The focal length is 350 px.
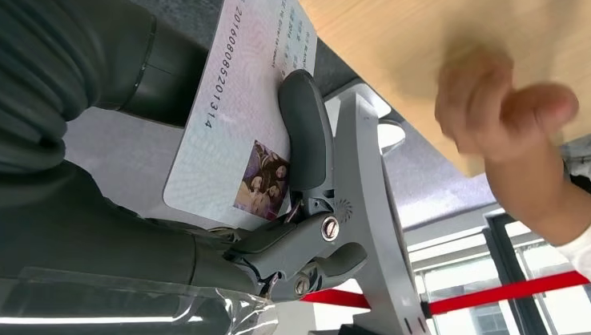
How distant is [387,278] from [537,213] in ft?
2.363

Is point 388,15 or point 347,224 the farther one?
point 347,224

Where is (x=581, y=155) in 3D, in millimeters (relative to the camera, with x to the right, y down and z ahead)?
(667, -27, 773)

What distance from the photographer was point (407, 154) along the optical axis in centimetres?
207.1

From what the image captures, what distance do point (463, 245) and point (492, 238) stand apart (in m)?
0.276

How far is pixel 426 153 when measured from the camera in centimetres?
210.2

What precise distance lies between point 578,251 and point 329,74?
1.077 m

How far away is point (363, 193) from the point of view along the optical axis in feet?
4.193

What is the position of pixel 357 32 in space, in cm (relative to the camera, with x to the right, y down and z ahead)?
(4.9, -10.7, 27.0)

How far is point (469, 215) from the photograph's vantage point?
3.237m

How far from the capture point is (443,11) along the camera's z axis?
26.1cm

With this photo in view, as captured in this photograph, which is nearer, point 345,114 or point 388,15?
point 388,15

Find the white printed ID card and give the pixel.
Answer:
(235, 119)

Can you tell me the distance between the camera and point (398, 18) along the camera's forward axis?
26.2cm

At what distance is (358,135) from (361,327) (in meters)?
0.716

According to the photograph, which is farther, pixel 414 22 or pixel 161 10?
pixel 161 10

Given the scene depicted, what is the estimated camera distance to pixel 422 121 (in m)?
0.388

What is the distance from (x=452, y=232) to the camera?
326.5 cm
